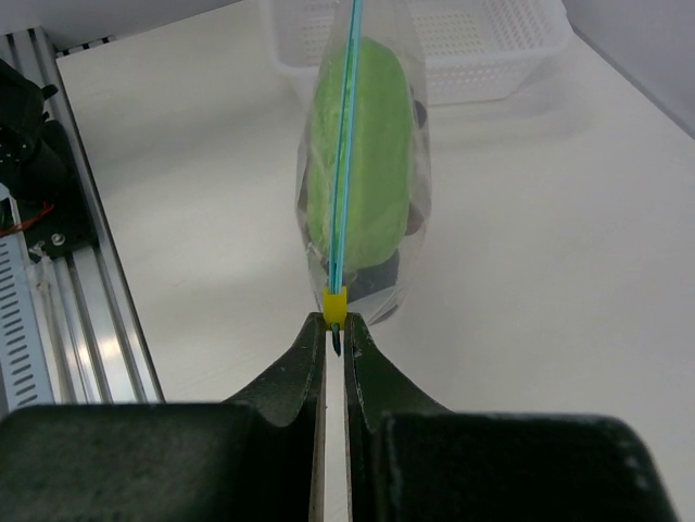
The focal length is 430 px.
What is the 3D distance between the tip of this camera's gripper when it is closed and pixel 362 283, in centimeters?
3.1

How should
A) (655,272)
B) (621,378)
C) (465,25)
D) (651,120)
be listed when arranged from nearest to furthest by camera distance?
(621,378), (655,272), (651,120), (465,25)

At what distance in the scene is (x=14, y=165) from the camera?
1.370 feet

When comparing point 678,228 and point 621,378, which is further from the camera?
point 678,228

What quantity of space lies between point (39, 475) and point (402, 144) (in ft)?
0.606

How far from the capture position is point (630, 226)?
485 mm

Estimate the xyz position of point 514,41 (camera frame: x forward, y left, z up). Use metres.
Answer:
(0.563, -0.223, 0.297)

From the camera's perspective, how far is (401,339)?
16.89 inches

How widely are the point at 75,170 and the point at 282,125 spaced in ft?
0.842

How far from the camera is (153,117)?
1.821 feet

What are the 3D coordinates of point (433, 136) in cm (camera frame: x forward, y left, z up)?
(54.1, -11.0, 16.3)

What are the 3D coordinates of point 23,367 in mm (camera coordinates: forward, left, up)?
(416, 321, -101)

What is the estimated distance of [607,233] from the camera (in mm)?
482

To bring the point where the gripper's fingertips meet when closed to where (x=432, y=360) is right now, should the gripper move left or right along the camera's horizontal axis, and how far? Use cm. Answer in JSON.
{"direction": "right", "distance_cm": 8.8}

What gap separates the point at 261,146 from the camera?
534mm

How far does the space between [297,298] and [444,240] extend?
17.6 cm

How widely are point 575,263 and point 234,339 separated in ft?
1.229

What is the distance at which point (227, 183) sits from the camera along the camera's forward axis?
1.673 ft

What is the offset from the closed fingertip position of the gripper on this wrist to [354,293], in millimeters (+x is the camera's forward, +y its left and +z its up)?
(25, -7, 9)

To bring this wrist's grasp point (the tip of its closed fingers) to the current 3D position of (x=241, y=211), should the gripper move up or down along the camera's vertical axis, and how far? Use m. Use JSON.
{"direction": "up", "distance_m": 0.082}

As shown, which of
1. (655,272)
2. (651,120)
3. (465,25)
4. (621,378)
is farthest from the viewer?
(465,25)

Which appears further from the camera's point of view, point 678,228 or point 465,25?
point 465,25

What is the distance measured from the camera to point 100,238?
478 millimetres

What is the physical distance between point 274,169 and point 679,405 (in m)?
0.491

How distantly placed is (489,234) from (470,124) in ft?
0.533

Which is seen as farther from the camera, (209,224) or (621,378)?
(209,224)

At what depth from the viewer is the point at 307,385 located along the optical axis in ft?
0.284
